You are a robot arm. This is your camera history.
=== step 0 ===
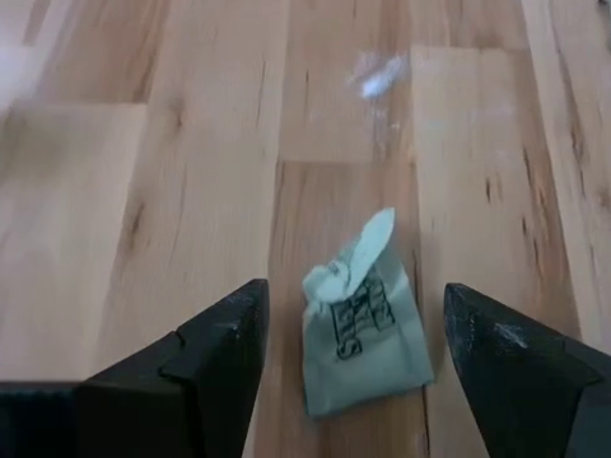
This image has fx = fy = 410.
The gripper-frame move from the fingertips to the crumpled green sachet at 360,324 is 1 millimeter to the left, 5 millimeters down and 2 millimeters back.
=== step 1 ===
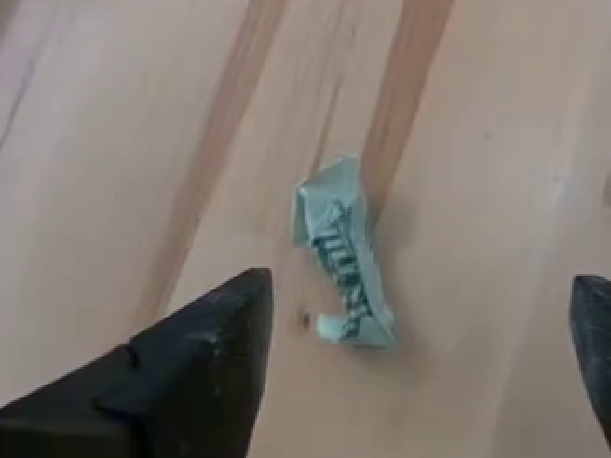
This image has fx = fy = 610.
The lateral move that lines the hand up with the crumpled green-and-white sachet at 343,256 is 18 millimeters to the left.
